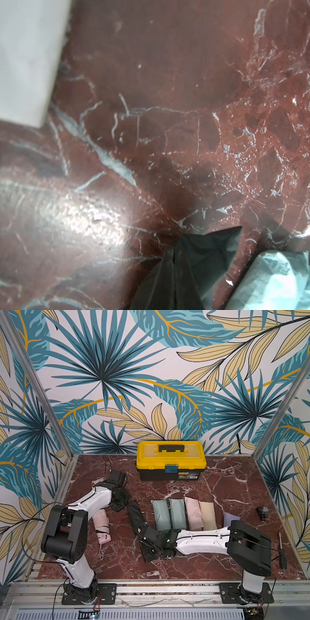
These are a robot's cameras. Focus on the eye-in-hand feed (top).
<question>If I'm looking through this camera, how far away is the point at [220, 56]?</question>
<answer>About 11.8 cm</answer>
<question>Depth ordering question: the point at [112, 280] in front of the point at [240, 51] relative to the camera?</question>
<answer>No</answer>
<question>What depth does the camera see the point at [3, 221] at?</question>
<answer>About 11.4 cm</answer>
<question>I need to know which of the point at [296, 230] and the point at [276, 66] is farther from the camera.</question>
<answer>The point at [296, 230]</answer>
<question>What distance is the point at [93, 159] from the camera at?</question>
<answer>About 11.6 cm</answer>
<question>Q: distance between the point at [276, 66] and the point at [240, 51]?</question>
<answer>About 3.8 cm</answer>
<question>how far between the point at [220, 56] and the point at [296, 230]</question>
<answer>About 21.3 cm</answer>
